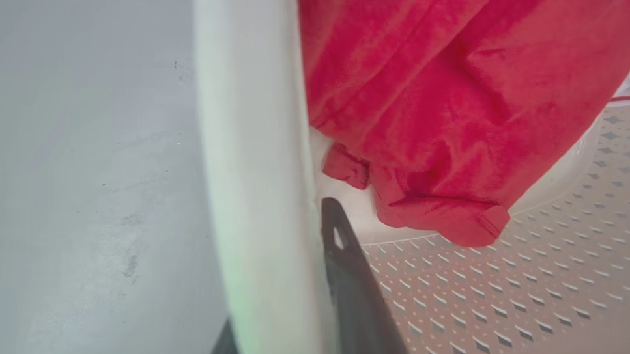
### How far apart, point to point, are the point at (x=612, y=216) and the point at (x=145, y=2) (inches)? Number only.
14.6

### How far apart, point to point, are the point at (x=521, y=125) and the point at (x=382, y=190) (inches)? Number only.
3.6

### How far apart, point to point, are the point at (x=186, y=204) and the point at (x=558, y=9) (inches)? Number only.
9.1

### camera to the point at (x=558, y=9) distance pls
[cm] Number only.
13.1

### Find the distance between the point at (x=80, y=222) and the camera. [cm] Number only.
21.7

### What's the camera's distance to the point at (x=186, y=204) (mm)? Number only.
225

